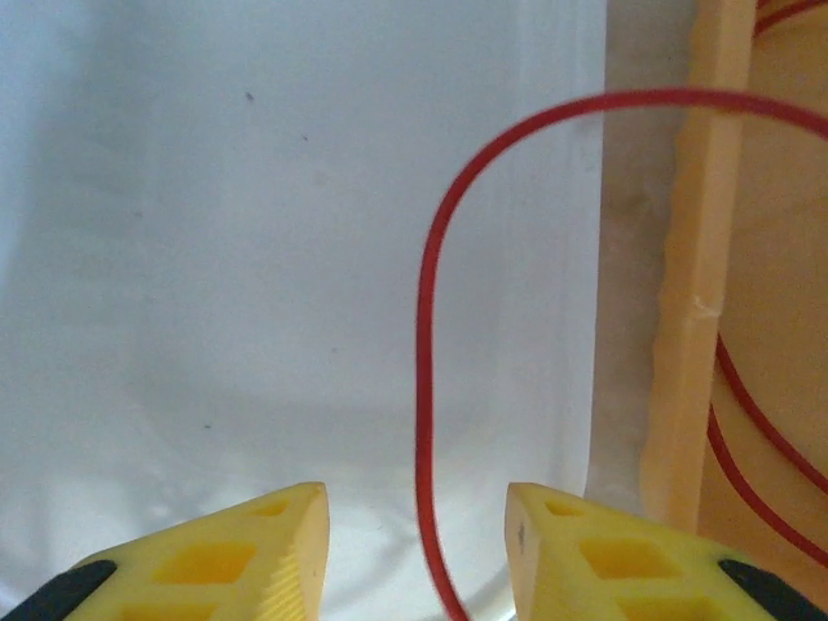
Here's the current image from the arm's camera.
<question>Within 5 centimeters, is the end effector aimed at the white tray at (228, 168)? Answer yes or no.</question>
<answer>no</answer>
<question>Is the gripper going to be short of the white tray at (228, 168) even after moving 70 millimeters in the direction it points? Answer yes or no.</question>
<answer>yes</answer>
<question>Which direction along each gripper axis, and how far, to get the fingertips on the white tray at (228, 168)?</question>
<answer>left 6.6 centimeters, up 4.1 centimeters and forward 11.7 centimeters</answer>
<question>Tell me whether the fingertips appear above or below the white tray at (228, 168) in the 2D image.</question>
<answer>below</answer>
